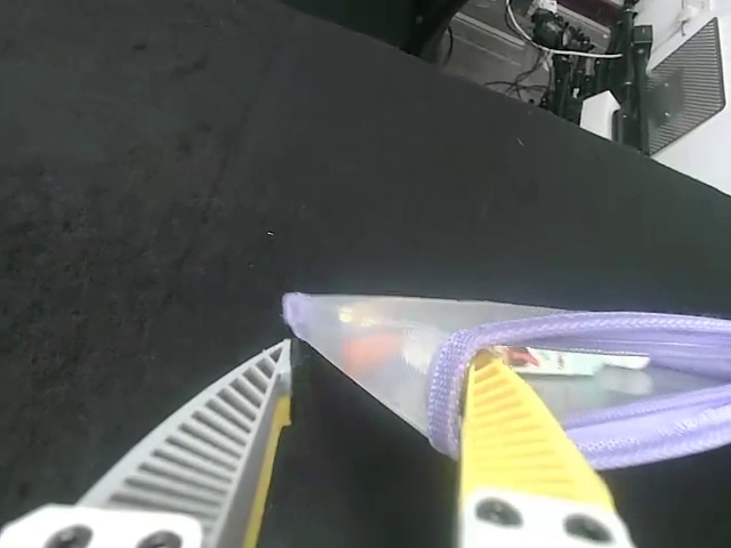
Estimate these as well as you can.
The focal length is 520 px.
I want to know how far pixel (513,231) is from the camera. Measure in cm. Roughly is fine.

Close to 36 cm.

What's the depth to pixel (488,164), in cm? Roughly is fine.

Somewhere near 37 cm.

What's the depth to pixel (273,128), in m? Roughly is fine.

About 0.34 m from the camera.

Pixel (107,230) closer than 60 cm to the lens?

yes

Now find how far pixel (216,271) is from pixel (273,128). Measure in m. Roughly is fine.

Approximately 0.10 m.

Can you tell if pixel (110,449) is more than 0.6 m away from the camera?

no

